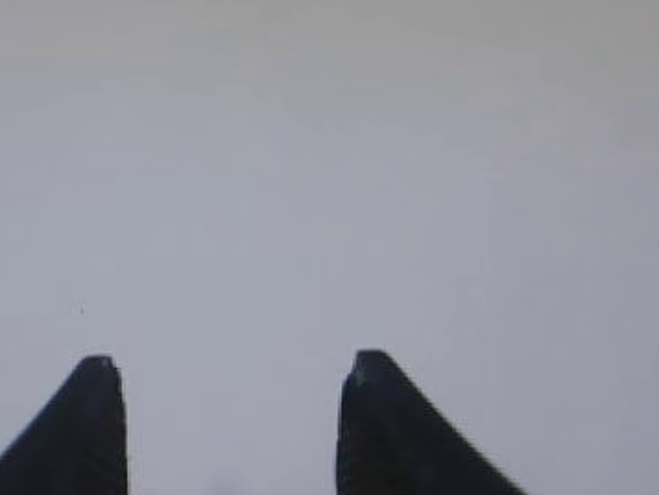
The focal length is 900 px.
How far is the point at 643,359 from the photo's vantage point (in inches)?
15.03

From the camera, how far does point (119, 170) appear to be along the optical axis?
1.351ft

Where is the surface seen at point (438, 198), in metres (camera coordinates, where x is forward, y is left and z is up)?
(0.418, -0.049, 0.022)

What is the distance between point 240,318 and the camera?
0.374 metres

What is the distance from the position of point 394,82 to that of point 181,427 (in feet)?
0.685

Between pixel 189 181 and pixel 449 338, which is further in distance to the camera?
pixel 189 181

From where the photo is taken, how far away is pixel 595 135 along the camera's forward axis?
0.448 m

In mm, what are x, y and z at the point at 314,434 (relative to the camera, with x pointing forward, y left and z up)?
(350, 6, -71)

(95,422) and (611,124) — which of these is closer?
(95,422)

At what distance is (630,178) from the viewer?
1.426 feet

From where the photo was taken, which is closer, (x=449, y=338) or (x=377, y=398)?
(x=377, y=398)

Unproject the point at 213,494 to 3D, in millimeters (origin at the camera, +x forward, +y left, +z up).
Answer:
(333, 42, -89)

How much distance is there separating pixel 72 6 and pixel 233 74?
101 mm

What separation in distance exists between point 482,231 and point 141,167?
0.517 feet

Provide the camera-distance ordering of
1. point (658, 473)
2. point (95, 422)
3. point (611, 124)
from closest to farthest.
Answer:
point (95, 422)
point (658, 473)
point (611, 124)

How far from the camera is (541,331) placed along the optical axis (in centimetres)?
38.4

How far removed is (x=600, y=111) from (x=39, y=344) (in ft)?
0.944

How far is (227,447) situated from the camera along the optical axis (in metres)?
0.343

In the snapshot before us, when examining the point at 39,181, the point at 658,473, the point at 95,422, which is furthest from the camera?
the point at 39,181

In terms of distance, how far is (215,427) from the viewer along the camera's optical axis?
34.7 centimetres

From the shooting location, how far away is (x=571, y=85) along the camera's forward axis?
46.6cm

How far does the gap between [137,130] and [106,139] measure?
1.6cm

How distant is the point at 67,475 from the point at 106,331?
11.29 inches
